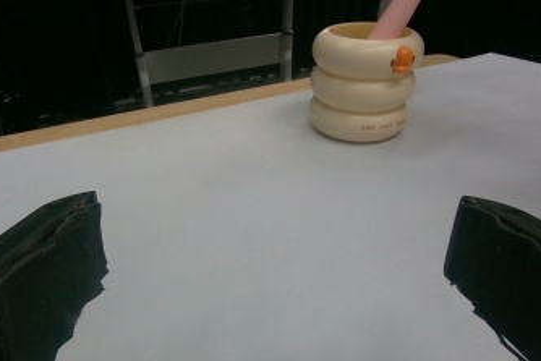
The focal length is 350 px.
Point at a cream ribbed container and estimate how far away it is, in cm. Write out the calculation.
Position in the image: (362, 76)
Opposite edges: (311, 79), (413, 85)
Size in the image = √((413 − 311)² + (85 − 79)²) = 102 px
Actual size ≈ 9.4 cm
Depth = focal length × actual size ÷ size in the image = 350 × 9.4 ÷ 102 = 32.3 cm
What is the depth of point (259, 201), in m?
0.282
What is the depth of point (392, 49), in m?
0.297
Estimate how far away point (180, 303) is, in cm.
20.6
